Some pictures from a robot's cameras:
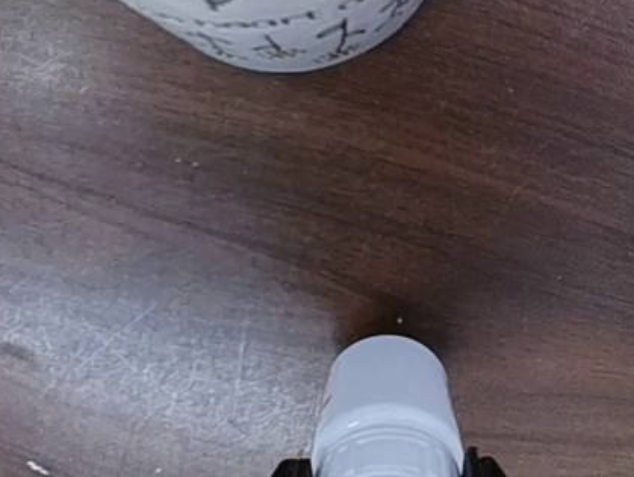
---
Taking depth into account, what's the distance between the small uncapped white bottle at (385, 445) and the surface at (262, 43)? 7.8 centimetres
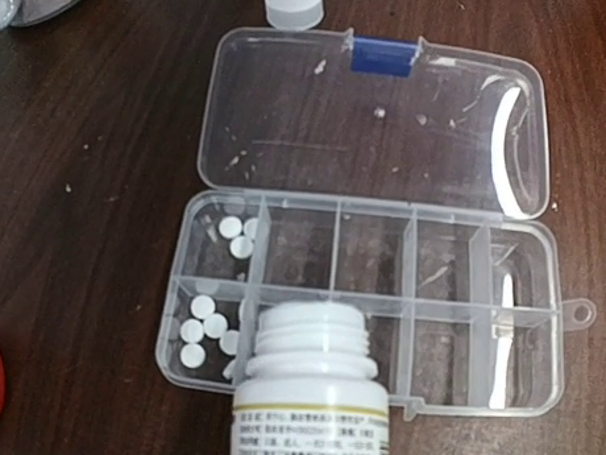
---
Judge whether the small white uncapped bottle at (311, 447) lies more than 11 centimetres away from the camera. No
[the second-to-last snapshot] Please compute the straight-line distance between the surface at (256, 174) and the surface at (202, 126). 2.1 centimetres
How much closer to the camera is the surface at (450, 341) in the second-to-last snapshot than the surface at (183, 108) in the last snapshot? 3.8 centimetres
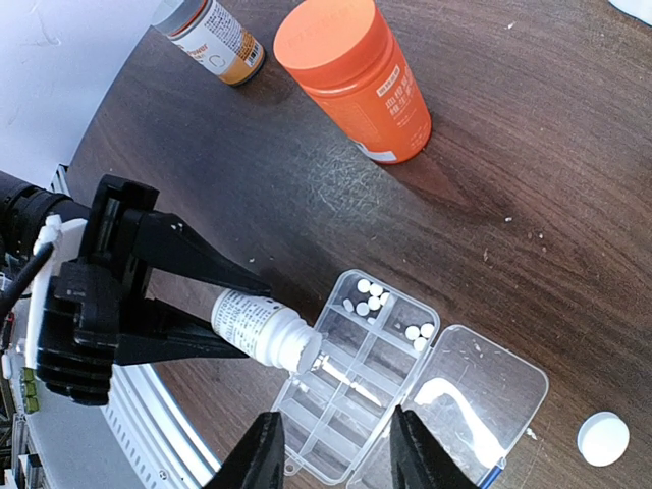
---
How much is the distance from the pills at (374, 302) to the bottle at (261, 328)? 7.3 centimetres
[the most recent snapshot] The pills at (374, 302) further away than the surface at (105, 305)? Yes
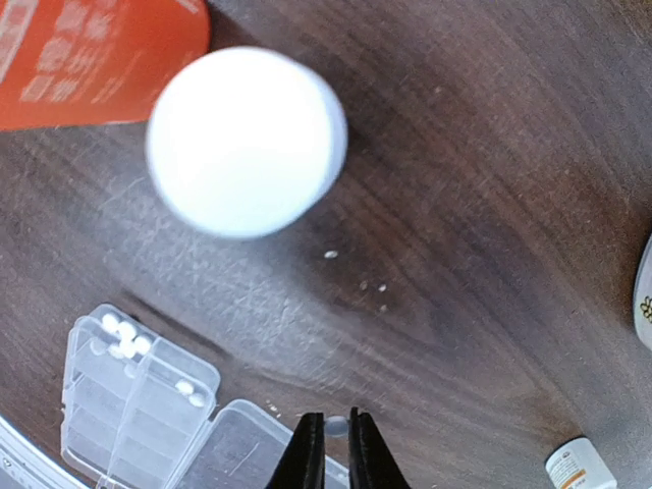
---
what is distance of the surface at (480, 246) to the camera 11.3 centimetres
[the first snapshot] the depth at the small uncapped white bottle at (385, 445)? 8.7 centimetres
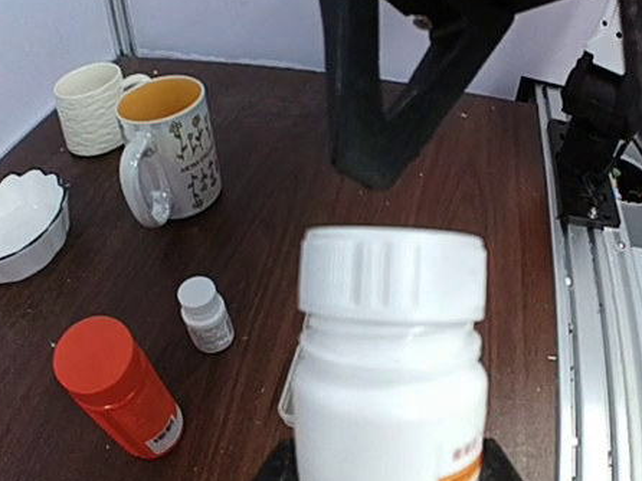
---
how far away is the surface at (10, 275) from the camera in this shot 41.3 centimetres
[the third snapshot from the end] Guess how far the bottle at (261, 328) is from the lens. 16.5 centimetres
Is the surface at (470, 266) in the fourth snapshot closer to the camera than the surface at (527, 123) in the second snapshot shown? Yes
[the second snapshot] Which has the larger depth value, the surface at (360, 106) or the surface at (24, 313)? The surface at (360, 106)
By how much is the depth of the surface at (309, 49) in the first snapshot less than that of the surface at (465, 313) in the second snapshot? 3.0 centimetres
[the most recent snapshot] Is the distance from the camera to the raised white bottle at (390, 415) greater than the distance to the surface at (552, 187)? No
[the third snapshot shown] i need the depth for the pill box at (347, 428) 19.4 centimetres
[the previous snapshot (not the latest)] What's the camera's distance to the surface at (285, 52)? 9.5 centimetres
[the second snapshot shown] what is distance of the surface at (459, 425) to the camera 12.9 centimetres
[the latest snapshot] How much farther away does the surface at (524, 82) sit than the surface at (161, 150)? 25.6 centimetres
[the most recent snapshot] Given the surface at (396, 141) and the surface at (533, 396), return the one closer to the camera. The surface at (396, 141)
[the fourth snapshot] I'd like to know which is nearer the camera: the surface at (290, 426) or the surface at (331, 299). The surface at (331, 299)
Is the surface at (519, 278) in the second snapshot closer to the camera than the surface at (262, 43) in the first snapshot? No
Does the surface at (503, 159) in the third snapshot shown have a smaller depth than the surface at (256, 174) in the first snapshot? No
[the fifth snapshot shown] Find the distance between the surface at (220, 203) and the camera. 49.6 centimetres
